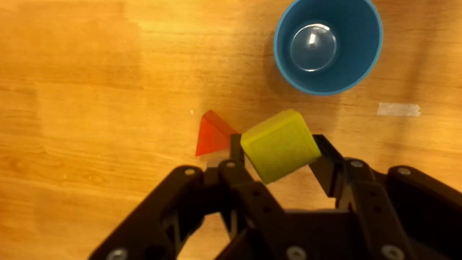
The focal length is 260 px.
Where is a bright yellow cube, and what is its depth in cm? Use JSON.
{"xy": [278, 143], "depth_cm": 14.4}
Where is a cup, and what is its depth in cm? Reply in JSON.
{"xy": [329, 30], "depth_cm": 26.9}
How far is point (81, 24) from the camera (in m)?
0.323
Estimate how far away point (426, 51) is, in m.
0.263
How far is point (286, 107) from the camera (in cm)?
29.9
